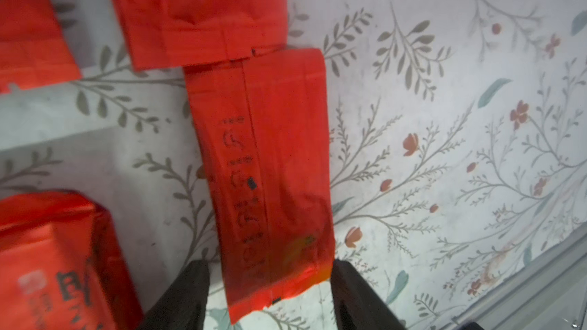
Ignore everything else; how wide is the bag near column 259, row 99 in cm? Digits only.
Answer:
4.9
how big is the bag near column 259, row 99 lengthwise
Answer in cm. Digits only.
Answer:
9.8
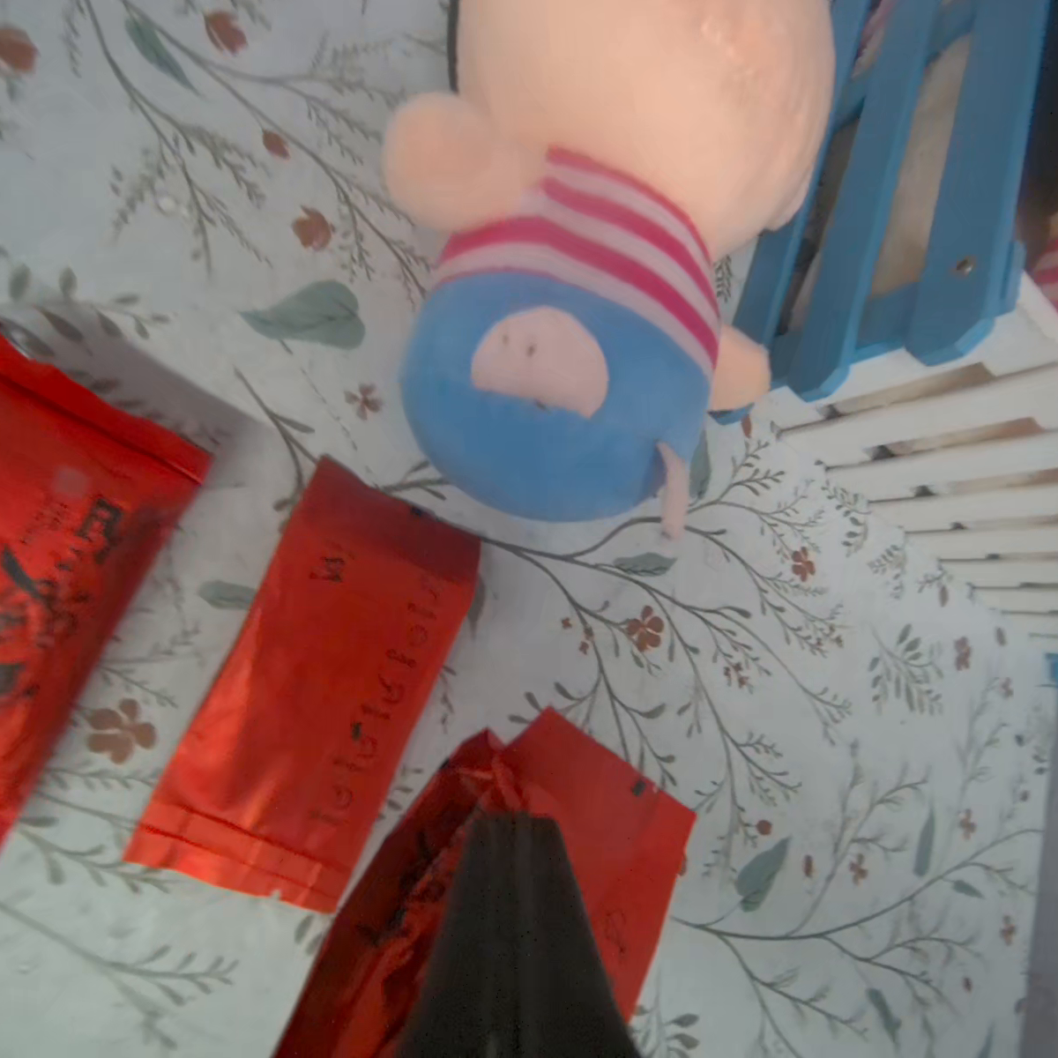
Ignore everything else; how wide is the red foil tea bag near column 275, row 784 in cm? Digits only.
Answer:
5.2
